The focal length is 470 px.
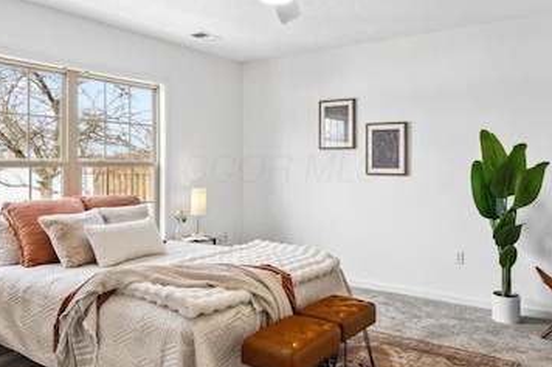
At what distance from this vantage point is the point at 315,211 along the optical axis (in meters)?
5.48

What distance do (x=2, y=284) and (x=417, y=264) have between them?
363cm

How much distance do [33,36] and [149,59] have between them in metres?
1.20

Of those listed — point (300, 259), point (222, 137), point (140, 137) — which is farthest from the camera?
point (222, 137)

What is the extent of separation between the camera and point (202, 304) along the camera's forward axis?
7.41ft

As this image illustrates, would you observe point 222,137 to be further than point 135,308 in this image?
Yes

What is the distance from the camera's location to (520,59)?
13.6 feet

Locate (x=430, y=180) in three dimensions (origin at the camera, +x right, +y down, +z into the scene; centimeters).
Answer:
(154, -4, 465)

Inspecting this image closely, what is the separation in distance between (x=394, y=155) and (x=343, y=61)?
1226mm

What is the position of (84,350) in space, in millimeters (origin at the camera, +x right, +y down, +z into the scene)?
(-1024, 894, 2551)

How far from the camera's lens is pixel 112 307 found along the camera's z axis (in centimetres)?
248

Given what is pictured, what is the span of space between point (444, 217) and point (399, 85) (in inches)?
55.8

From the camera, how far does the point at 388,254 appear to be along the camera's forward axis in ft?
16.2

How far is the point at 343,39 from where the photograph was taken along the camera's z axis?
4.85 meters

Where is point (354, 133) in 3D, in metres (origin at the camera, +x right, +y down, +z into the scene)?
(0.87, -0.55, 5.13)

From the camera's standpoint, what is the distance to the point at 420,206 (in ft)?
15.5

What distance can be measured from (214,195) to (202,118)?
3.08 feet

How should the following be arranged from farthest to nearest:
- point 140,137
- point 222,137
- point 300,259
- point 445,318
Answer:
point 222,137 > point 140,137 > point 445,318 > point 300,259

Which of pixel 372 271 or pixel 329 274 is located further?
pixel 372 271

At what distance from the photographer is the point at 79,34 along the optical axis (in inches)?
162

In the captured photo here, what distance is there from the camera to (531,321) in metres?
3.99

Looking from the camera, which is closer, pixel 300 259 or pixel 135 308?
pixel 135 308

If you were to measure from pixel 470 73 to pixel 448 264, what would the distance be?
1.85 metres
